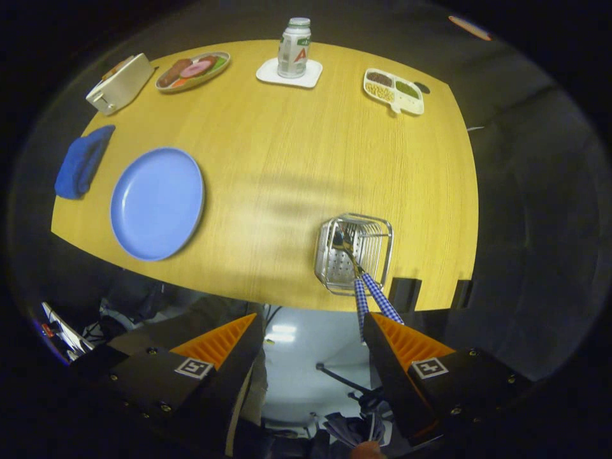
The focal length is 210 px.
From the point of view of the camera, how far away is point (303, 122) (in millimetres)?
335

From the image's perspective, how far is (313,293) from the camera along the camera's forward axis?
31.5cm

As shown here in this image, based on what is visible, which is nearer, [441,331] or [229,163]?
[229,163]

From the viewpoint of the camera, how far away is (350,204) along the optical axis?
0.332 metres

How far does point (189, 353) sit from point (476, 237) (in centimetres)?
53.2

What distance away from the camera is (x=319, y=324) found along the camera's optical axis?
39.62 inches

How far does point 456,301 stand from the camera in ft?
1.085

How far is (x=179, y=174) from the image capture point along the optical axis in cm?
29.5

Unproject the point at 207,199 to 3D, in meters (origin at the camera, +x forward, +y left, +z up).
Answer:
(0.307, 0.158, 0.057)

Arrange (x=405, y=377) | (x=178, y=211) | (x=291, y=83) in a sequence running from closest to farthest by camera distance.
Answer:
1. (x=405, y=377)
2. (x=178, y=211)
3. (x=291, y=83)

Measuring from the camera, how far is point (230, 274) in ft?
0.990

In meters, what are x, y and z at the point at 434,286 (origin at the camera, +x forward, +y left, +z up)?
(0.338, -0.249, -0.126)

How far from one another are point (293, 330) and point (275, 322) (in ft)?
0.361

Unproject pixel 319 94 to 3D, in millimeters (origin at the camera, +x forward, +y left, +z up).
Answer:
(344, -23, 321)

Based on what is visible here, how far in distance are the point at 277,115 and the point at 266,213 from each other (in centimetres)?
21.4

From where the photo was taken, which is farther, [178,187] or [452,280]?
[452,280]

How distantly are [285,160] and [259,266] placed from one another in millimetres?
198

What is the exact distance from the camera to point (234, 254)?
1.001 ft

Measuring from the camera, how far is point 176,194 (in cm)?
29.5

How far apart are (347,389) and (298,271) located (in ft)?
4.131

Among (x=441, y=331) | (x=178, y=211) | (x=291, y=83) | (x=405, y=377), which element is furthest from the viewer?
(x=441, y=331)

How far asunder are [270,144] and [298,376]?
1.289 m
